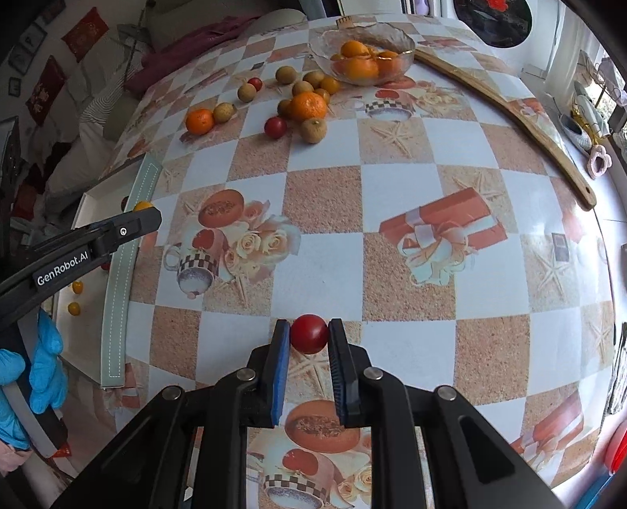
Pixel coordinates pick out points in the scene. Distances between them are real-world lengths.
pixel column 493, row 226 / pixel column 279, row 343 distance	18 cm
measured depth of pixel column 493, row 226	15 cm
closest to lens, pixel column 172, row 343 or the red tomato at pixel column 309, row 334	The red tomato at pixel column 309, row 334
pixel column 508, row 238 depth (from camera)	15 cm
